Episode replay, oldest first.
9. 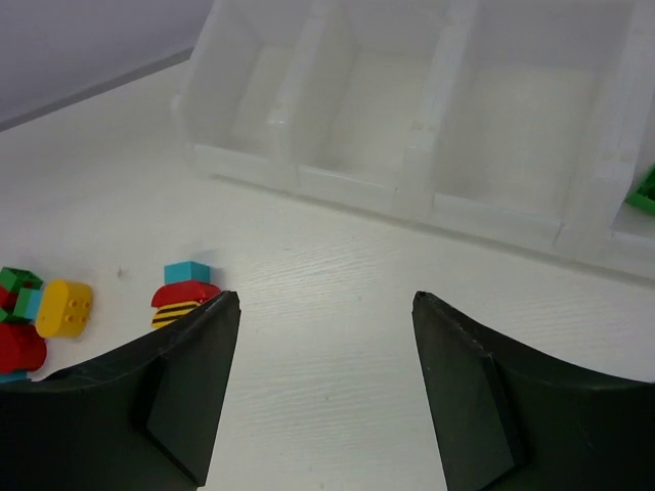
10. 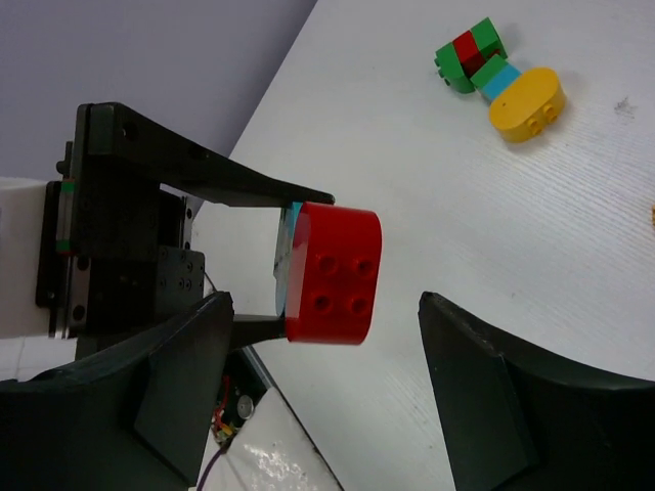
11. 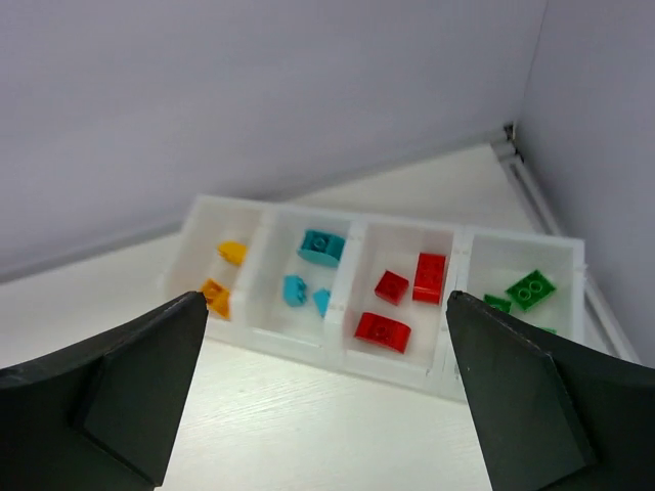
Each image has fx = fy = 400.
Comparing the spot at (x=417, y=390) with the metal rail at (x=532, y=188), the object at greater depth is the metal rail at (x=532, y=188).
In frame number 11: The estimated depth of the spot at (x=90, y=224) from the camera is 63.3 centimetres.
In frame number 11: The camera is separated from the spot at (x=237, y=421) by 47.9 centimetres.
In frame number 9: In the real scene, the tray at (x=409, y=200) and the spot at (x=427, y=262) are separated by 6.1 centimetres, point to point.
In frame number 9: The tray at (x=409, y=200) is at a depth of 31.7 centimetres.
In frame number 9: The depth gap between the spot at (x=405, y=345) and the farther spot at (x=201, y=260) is 8.6 centimetres.
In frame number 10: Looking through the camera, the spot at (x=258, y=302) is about 55.9 centimetres away.
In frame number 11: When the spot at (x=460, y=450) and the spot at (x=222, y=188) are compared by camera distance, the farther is the spot at (x=222, y=188).
